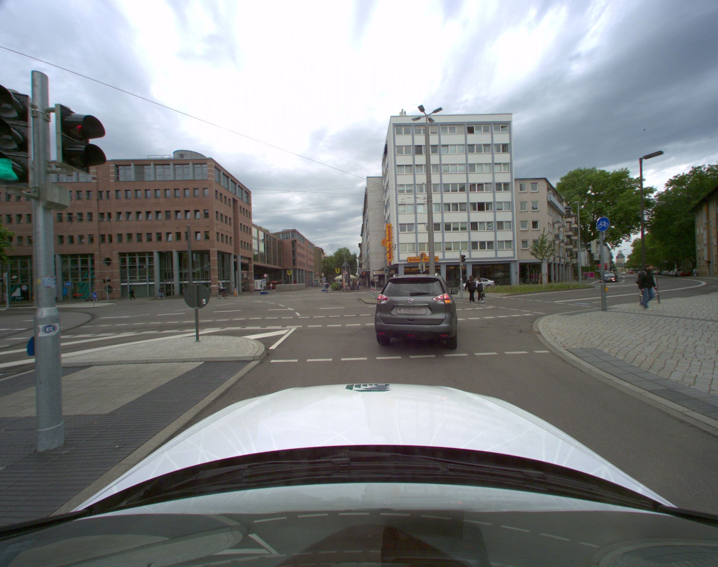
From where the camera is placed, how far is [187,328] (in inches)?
390

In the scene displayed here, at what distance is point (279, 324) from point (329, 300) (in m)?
14.0

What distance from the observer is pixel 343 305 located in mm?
17874

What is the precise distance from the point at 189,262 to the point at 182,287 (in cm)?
418

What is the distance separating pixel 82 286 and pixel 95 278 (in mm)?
2640

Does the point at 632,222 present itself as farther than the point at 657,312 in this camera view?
Yes

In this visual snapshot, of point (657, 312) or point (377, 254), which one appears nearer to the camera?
point (657, 312)

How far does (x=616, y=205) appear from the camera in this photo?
204 feet

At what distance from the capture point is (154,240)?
3925cm

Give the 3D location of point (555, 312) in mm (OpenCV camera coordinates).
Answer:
(8525, 1340, 11965)

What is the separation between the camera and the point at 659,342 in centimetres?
586

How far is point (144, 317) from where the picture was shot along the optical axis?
14.1m

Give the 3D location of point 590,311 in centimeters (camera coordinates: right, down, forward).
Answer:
(980, 126, 1164)

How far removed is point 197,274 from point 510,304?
46703mm

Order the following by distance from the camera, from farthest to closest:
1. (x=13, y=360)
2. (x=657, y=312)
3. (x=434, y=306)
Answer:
(x=657, y=312)
(x=13, y=360)
(x=434, y=306)

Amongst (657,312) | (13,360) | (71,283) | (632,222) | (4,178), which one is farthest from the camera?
(632,222)

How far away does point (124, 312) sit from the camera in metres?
18.0

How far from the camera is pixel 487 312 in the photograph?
1227cm

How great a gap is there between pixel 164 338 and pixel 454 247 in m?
37.1

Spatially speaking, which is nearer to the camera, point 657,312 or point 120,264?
point 657,312

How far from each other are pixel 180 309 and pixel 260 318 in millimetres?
10213

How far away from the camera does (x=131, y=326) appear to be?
10.7 meters

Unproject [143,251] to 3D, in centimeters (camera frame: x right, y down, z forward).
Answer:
(-3210, -432, 3912)
